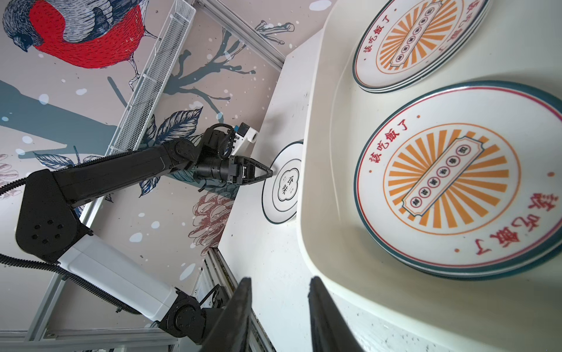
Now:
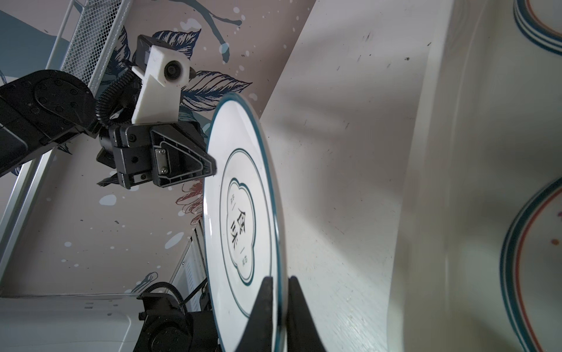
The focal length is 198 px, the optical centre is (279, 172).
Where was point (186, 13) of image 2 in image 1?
[192, 98]
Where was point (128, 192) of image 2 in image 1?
[151, 230]
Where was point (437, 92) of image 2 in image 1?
[312, 117]
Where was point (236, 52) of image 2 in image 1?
[227, 117]
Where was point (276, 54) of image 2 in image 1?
[257, 113]
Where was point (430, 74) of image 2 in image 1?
[309, 109]
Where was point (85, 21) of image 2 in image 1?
[131, 113]
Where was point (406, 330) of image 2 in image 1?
[305, 220]
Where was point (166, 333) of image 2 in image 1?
[186, 312]
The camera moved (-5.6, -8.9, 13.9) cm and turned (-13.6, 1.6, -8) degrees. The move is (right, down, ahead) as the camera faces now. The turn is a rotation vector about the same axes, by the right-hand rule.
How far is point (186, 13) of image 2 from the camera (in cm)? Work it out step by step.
In image 1: (192, 98)
Lens distortion: small, but non-square pixels can throw off triangulation
Depth ≈ 44.3 cm
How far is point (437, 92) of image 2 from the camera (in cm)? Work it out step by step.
In image 1: (312, 117)
Lens distortion: small
Corrected for the turn = (312, 117) rotated by (13.6, -1.6, 8) degrees = (321, 68)
Disparity in x = 321 - 437 = -116 px
Pixels from centre = 321 - 279 = 42 px
Depth = (focal length × move right - pixels from centre × move ahead) / disparity = (198 × (-5.6) - 42 × 13.9) / (-116) = (-1108.8 - 583.8) / (-116) = -1692.6 / (-116) = 14.6 cm
